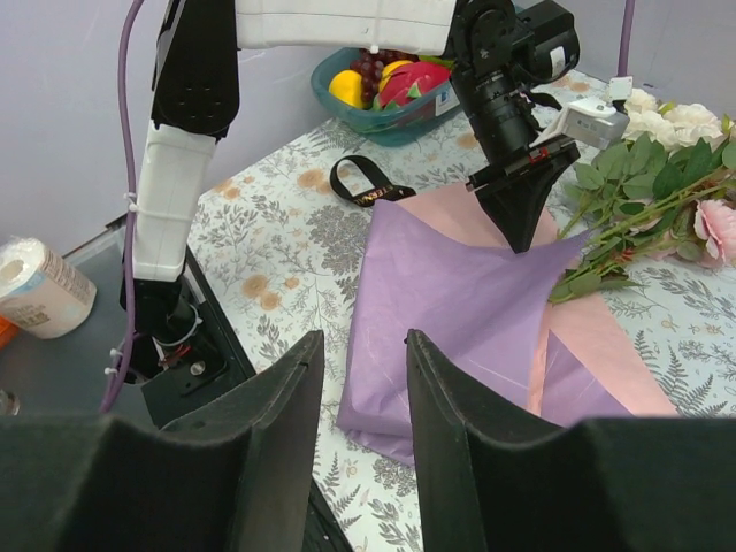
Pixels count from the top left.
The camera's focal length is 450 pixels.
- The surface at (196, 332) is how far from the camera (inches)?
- Maybe 23.6 inches.
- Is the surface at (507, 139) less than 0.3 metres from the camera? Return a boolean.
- false
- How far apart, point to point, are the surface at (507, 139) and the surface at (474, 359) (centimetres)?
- They're about 21.6 centimetres apart.
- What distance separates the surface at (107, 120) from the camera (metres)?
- Somewhere near 0.691 metres.
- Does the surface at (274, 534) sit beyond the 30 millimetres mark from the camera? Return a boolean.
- true
